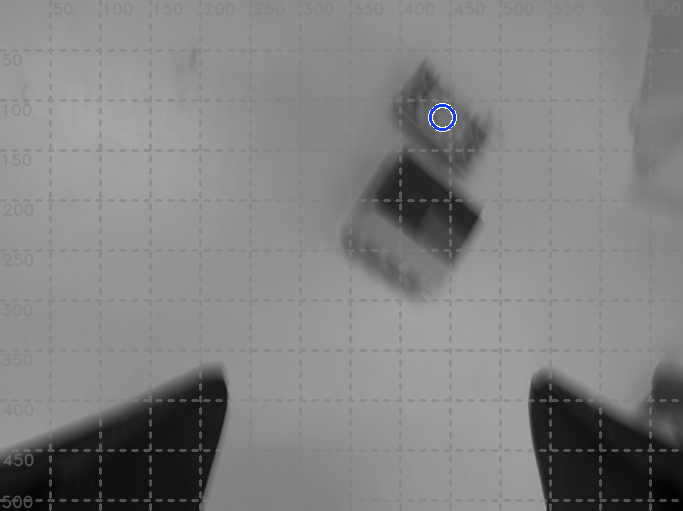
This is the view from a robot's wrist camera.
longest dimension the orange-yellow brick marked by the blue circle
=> 2.4 inches
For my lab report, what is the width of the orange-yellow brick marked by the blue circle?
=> 1.4 inches
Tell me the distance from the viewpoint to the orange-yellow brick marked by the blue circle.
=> 12.5 inches
